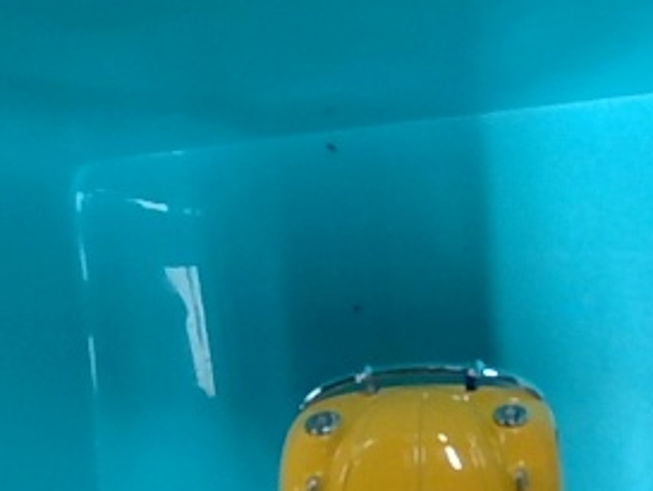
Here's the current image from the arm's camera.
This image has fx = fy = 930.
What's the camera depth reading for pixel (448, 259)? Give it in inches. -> 8.5 in
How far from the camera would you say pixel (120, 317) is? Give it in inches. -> 9.3 in
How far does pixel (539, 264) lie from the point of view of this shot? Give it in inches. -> 8.3 in
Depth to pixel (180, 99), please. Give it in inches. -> 7.4 in
